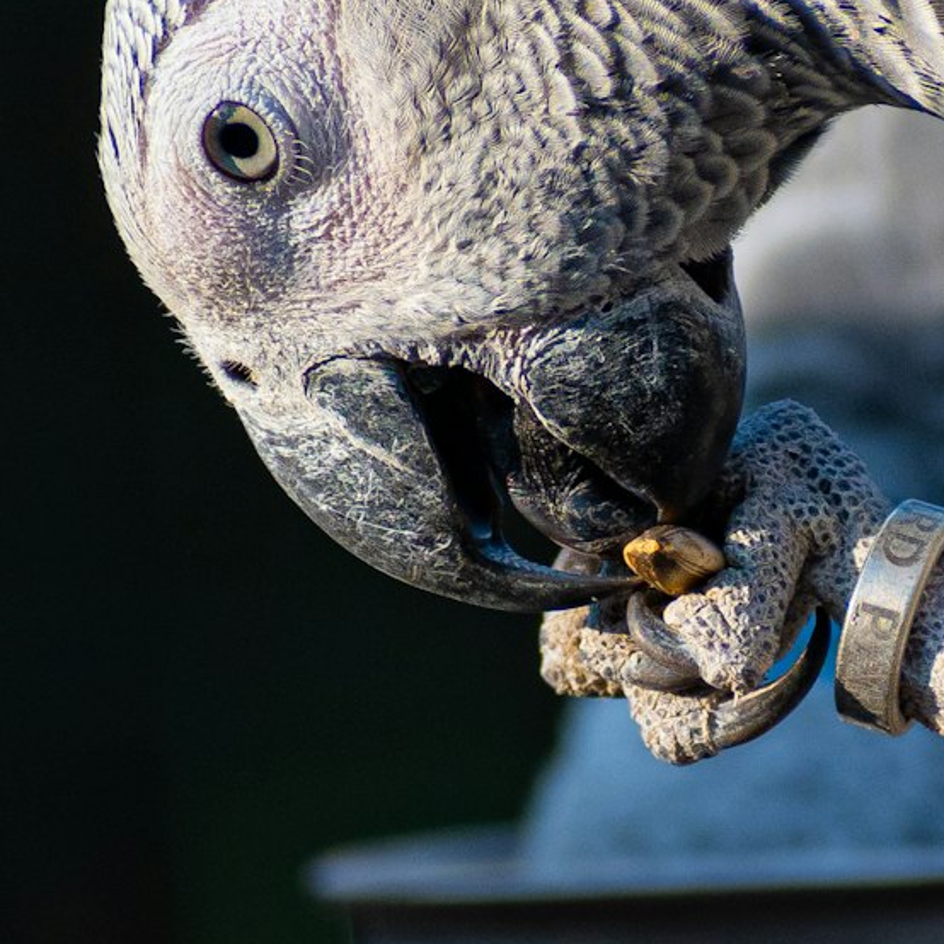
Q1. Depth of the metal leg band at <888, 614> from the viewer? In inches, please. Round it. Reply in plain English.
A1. In camera coordinates, the metal leg band at <888, 614> has a depth of 8 inches.

